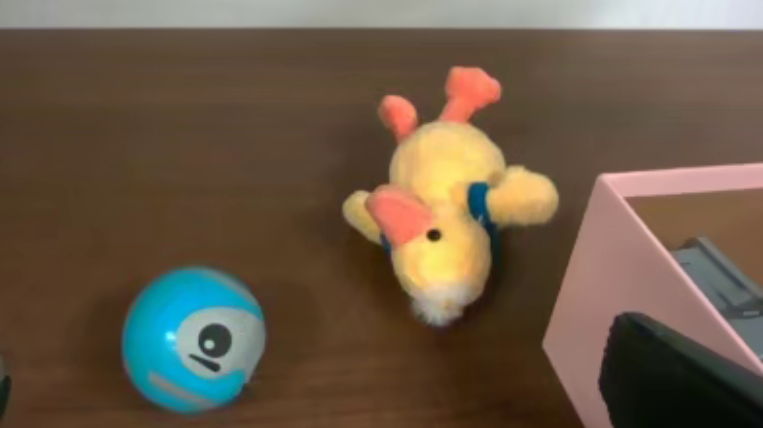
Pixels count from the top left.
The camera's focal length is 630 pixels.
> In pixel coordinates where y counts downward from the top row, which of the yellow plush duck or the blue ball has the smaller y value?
The yellow plush duck
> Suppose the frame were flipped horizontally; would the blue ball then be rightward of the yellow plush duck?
Yes
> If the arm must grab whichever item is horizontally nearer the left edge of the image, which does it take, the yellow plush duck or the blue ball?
The blue ball
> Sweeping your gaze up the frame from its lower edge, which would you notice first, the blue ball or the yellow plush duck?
The blue ball
